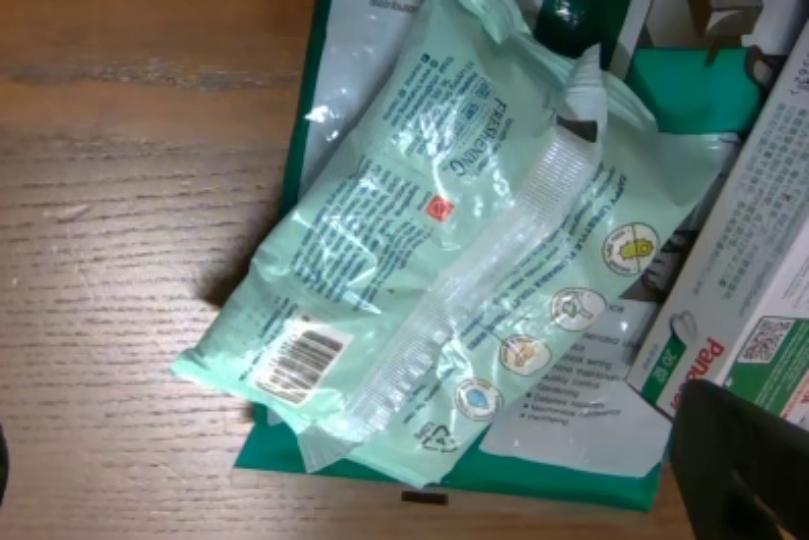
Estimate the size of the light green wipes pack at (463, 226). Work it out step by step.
Real size: about 12.9 cm
Edge pixels: (302, 451), (591, 51)
Apparent size = sqrt((591 - 302)^2 + (451 - 51)^2) = 493 px
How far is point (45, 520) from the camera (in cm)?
23.0
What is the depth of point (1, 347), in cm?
20.5
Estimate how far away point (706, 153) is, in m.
0.165
